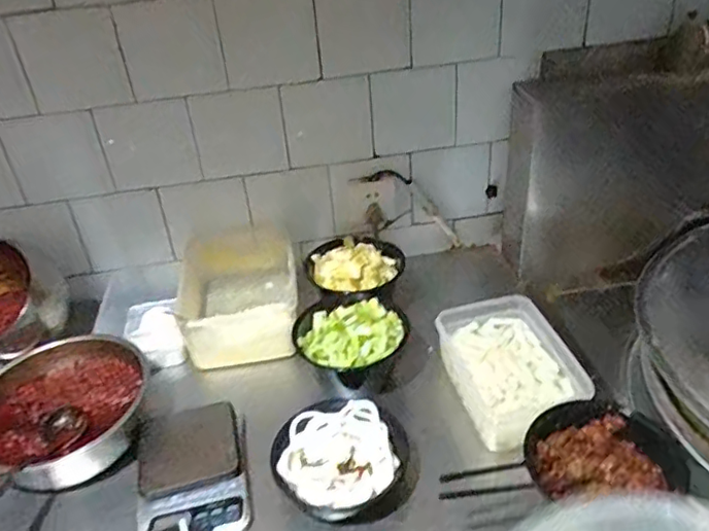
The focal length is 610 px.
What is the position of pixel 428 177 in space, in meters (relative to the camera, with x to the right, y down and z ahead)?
(0.139, -0.166, 1.161)

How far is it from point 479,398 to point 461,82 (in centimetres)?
55.9

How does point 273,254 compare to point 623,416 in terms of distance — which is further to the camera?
point 273,254

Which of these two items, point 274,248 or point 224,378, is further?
point 274,248

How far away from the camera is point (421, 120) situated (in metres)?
1.105

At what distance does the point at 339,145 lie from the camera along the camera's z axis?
1100mm

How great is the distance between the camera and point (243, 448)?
2.868 feet

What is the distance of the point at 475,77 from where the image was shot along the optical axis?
3.548ft

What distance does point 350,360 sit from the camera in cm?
87.2

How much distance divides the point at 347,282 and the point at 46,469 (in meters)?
0.502

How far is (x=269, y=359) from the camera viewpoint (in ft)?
3.210

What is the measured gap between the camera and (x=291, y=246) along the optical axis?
114.2 cm

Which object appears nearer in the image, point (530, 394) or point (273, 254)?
point (530, 394)

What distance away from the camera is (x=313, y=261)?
1.058m

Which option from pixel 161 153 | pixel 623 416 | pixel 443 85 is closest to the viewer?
pixel 623 416

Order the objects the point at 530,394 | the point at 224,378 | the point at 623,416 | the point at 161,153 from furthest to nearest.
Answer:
the point at 161,153, the point at 224,378, the point at 530,394, the point at 623,416

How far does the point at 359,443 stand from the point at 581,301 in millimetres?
613

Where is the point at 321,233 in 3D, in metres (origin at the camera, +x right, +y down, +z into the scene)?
(-0.063, -0.061, 1.153)

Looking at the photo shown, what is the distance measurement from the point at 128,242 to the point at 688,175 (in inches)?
40.77

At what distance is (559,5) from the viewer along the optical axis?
1.023 metres

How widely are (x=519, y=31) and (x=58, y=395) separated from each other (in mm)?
933

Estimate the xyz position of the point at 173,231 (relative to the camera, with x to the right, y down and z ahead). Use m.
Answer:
(-0.337, -0.064, 1.145)

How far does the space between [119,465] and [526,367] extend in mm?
579
